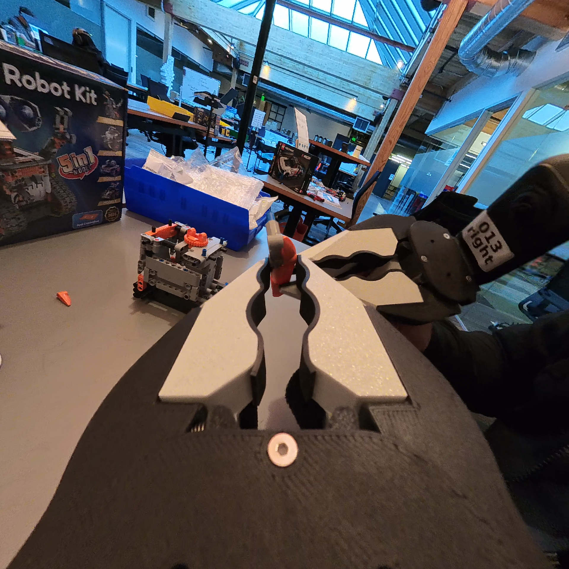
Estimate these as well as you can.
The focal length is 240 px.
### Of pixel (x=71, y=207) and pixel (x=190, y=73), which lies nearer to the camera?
Pixel (x=71, y=207).

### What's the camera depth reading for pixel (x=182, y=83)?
4.2 metres.

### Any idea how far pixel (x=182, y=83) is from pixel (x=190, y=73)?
0.2 metres.

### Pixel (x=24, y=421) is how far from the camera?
0.2 metres.

